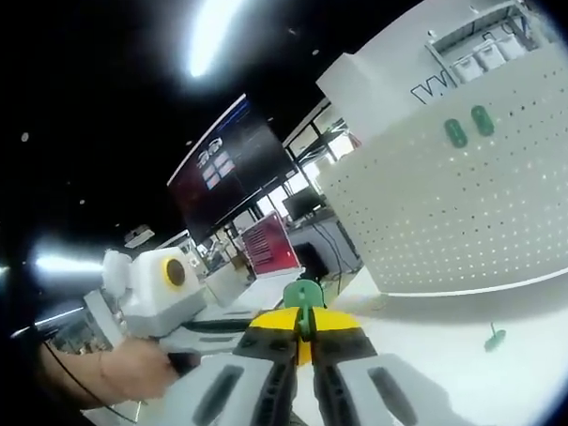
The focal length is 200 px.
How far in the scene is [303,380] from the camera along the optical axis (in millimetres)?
331

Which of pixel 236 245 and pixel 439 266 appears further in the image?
pixel 236 245

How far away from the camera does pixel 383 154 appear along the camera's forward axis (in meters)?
0.30

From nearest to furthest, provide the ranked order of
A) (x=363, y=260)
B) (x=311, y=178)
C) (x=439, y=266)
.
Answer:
1. (x=439, y=266)
2. (x=363, y=260)
3. (x=311, y=178)

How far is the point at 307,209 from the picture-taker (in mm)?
2956

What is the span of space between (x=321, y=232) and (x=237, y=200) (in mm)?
2041

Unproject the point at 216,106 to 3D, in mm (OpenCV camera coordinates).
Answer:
(-952, -1444, 2325)

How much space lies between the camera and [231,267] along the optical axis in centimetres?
447.4

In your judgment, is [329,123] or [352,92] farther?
[329,123]

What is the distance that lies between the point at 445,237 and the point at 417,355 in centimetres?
22.7

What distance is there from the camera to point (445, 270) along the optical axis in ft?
0.95

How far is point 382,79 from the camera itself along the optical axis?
78.69 inches

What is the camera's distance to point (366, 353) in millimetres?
56

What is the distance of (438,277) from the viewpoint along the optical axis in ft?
1.00

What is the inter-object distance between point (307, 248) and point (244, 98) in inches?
92.86

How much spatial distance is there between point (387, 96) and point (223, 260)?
4797mm

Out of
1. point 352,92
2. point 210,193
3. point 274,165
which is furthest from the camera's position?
point 352,92

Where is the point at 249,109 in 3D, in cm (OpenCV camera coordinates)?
(-12.7, -35.9, 61.7)

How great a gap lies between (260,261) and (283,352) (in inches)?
34.14

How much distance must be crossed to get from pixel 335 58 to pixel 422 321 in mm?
3221

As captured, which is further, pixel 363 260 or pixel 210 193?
pixel 210 193

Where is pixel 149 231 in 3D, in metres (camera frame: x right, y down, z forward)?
(-3.709, 0.486, 4.542)

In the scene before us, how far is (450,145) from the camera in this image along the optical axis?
20.3cm
